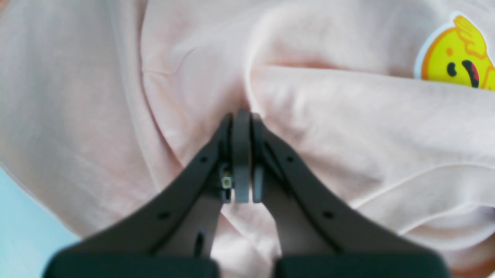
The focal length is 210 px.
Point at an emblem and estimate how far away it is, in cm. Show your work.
Position in the image: (456, 57)
Edges: (453, 83), (464, 16)
Size in the image = sqrt((464 - 453)^2 + (83 - 16)^2) = 68 px
True size ≈ 4.8 cm
Depth = focal length * true size / size in the image = 210 * 4.8 / 68 = 14.8 cm
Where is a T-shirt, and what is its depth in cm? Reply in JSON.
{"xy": [347, 116], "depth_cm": 15.4}
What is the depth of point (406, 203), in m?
0.153
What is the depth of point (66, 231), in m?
0.138
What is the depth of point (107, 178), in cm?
13.6
